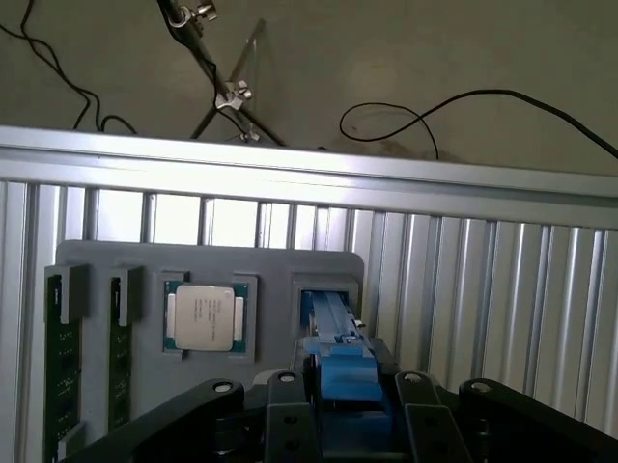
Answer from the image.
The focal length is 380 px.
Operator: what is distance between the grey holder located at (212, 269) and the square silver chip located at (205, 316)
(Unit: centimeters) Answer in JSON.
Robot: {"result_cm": 3.1}
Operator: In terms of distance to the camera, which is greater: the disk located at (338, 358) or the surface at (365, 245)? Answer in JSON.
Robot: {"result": "surface at (365, 245)"}
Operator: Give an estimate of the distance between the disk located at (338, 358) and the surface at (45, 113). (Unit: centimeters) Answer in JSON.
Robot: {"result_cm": 127.2}
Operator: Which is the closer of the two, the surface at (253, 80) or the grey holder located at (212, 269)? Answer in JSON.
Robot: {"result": "grey holder located at (212, 269)"}
